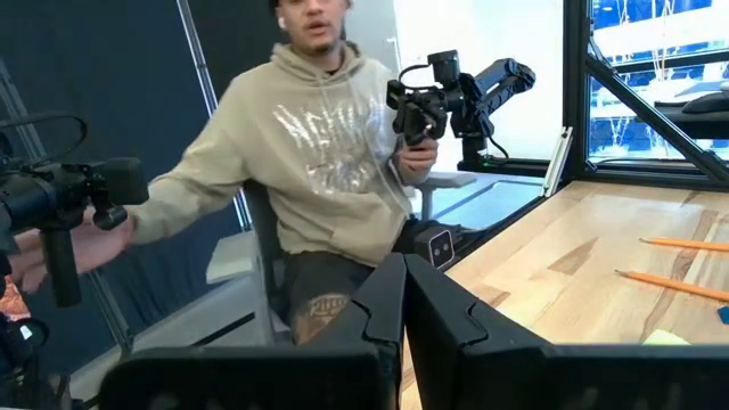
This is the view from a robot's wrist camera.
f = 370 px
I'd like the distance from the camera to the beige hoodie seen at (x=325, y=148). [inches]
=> ~25.9 inches.
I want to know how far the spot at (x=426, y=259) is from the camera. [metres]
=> ~0.466 metres.
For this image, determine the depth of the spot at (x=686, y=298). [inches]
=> ~14.2 inches.
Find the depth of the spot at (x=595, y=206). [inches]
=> ~23.3 inches.
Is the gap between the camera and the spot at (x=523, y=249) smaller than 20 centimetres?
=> No.
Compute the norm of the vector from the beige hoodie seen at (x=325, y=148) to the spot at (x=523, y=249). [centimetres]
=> ~36.4 centimetres.
